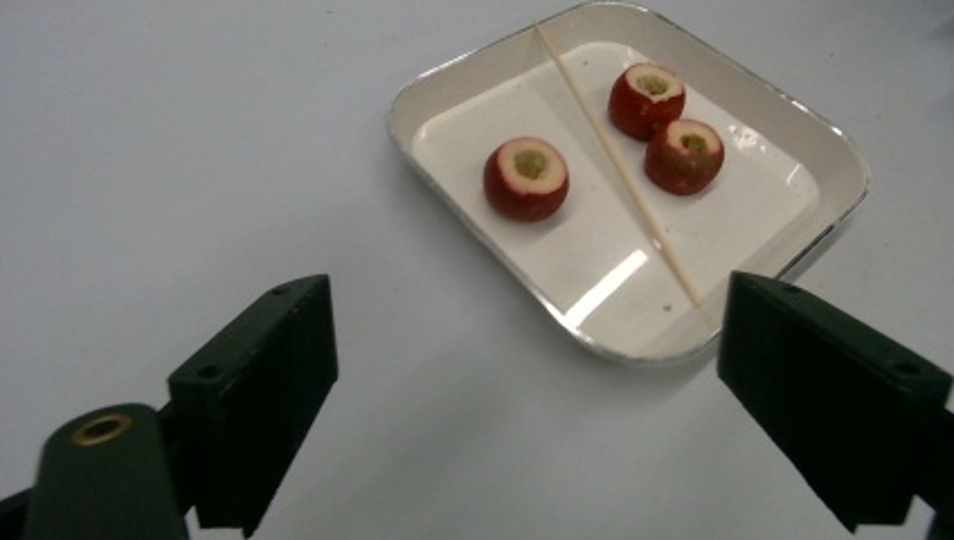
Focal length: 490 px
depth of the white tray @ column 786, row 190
The white tray @ column 786, row 190 sits about 20.2 cm away.
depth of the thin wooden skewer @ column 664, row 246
The thin wooden skewer @ column 664, row 246 sits about 18.2 cm away.
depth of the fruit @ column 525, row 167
The fruit @ column 525, row 167 sits about 17.8 cm away.
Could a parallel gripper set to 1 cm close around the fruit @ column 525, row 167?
No
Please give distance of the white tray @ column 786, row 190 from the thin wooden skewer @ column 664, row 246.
Roughly 6.6 cm in a straight line.
